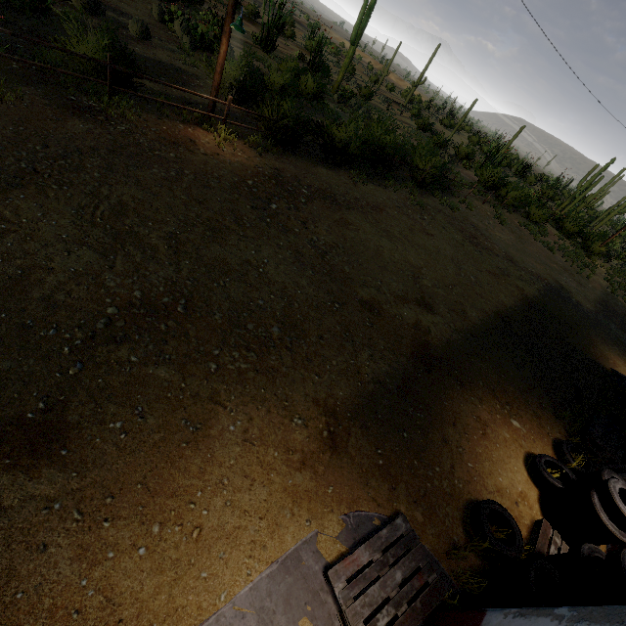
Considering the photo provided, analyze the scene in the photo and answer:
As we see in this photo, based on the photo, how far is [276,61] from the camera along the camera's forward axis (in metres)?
26.7

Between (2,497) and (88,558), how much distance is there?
0.86 meters

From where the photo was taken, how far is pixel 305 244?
6.97 m

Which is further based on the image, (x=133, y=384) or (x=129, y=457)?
(x=133, y=384)

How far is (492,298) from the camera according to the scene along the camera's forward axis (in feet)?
31.7

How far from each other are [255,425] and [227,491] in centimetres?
76

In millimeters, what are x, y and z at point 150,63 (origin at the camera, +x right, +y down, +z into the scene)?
(-5902, -9057, 11344)

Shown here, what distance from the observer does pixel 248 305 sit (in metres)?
4.98

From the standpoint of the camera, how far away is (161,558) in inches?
107

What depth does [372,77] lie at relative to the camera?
187ft

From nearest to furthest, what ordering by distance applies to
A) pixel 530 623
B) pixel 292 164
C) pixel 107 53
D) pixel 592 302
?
pixel 530 623 < pixel 107 53 < pixel 292 164 < pixel 592 302

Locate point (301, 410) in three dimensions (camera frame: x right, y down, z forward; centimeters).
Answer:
(-15, 131, 422)

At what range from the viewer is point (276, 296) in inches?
212

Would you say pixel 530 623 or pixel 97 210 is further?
pixel 97 210

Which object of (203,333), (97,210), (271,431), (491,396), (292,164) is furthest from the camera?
(292,164)

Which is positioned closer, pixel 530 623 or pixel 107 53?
pixel 530 623

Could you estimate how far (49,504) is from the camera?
2617mm

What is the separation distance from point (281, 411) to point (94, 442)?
1999mm

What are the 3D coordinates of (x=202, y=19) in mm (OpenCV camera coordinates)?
(-8130, -21716, 23125)

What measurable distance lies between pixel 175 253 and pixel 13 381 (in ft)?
8.81

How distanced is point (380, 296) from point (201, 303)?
12.6ft

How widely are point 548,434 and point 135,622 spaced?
7.25 meters

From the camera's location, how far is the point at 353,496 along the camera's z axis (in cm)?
378
